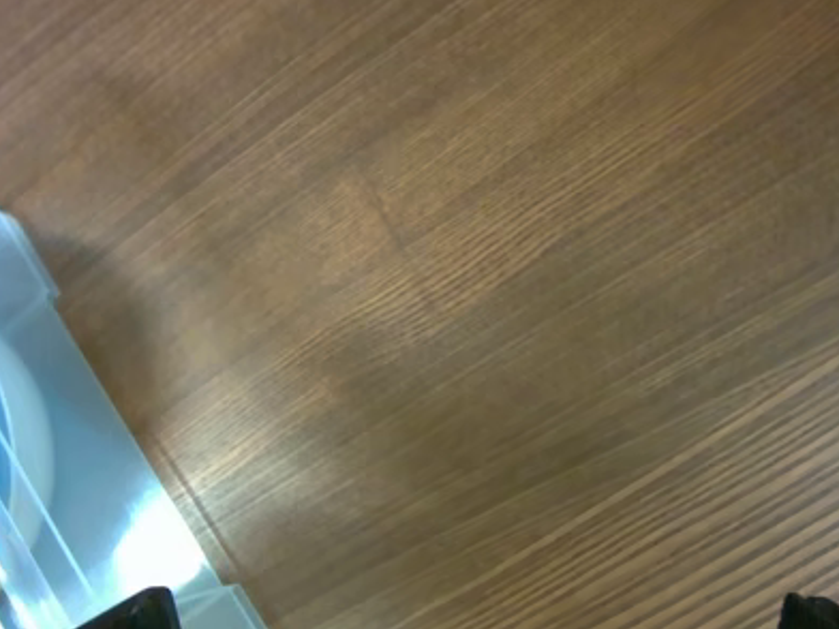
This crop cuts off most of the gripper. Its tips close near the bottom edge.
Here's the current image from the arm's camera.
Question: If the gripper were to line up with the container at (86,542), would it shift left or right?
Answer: left

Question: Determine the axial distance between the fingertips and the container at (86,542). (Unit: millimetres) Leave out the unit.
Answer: 172

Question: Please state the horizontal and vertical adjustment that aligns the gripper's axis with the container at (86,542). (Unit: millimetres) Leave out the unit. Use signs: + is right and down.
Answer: (-182, 124)

